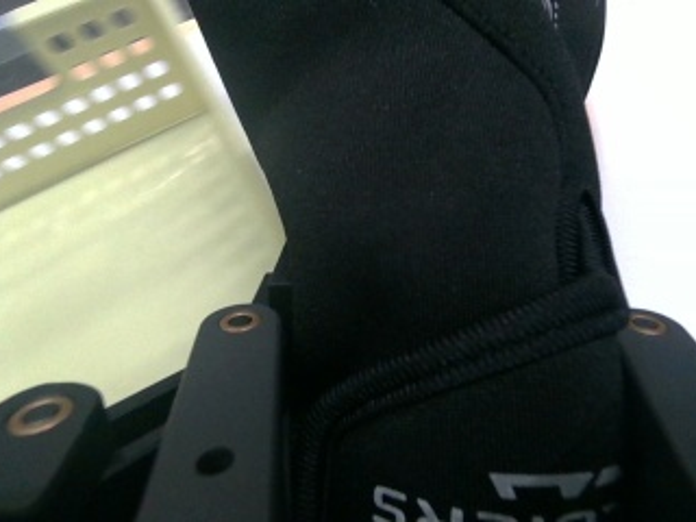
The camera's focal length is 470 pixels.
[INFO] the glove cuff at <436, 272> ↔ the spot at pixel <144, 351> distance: 19.8 centimeters
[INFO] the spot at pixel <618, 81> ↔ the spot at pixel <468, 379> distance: 27.3 centimeters
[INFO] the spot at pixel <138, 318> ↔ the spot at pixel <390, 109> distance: 20.3 centimeters
